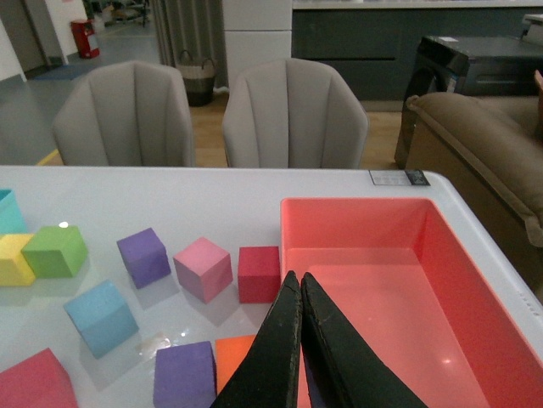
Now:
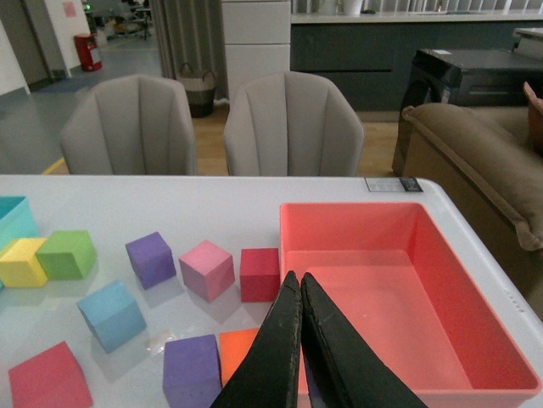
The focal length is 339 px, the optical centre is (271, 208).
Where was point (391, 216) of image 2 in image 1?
[398, 212]
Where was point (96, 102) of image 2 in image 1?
[90, 90]
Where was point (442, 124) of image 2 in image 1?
[448, 114]
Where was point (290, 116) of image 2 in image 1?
[291, 105]
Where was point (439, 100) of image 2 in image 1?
[445, 89]
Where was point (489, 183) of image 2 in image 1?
[497, 176]
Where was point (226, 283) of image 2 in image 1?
[223, 283]
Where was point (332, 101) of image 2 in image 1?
[335, 90]
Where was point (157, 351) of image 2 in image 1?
[149, 356]
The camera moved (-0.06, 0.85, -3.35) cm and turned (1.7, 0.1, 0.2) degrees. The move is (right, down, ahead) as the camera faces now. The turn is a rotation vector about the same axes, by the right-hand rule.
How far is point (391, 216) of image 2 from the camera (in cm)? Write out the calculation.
Match in image 1: (398, 212)
Lens distortion: small
Corrected for the turn = (398, 212) rotated by (-1.7, -0.1, -0.2) degrees = (397, 222)
Shift in x = 397 − 391 = 6 px, too small to triangulate
Depth by eye ≈ 59.0 cm
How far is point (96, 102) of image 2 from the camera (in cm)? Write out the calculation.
Match in image 1: (90, 90)
Lens distortion: small
Corrected for the turn = (90, 90) rotated by (-1.7, -0.1, -0.2) degrees = (91, 102)
Shift in x = 91 − 96 = -5 px, too small to triangulate
Depth by eye ≈ 113.3 cm
